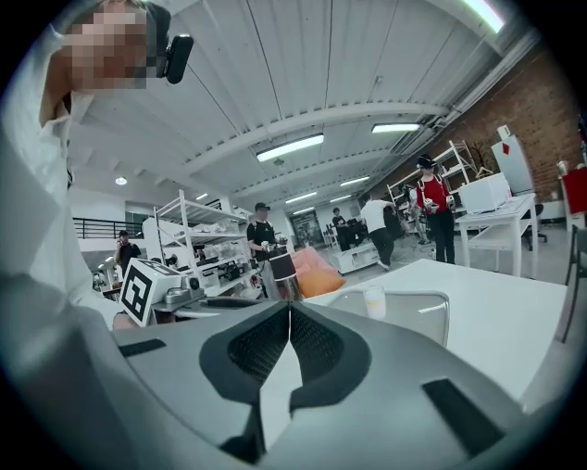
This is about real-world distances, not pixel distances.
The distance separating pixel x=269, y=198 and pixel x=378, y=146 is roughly 3.9 meters.
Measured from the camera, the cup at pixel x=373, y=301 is 0.3 meters away.
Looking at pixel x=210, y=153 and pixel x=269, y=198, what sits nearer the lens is pixel x=210, y=153.
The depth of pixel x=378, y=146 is 3.3 meters.
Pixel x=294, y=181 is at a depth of 4.3 meters.
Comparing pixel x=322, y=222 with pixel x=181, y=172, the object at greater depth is pixel x=322, y=222.
